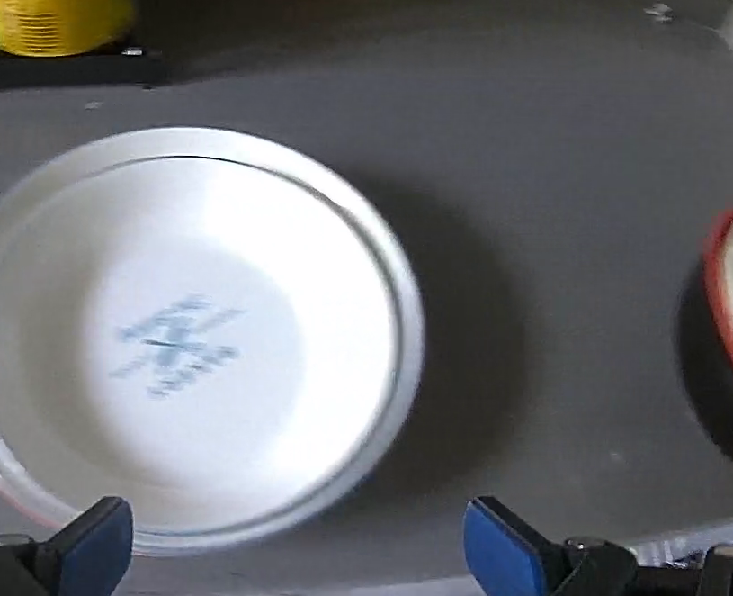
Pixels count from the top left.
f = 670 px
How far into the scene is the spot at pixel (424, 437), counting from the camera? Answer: Approx. 30.4 cm
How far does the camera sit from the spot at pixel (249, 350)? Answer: Approx. 29.9 cm
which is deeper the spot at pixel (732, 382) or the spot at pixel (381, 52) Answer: The spot at pixel (381, 52)
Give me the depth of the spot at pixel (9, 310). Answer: Approx. 26.8 cm
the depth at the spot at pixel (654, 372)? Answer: Approx. 35.6 cm
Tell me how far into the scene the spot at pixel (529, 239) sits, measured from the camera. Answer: Approx. 38.4 cm
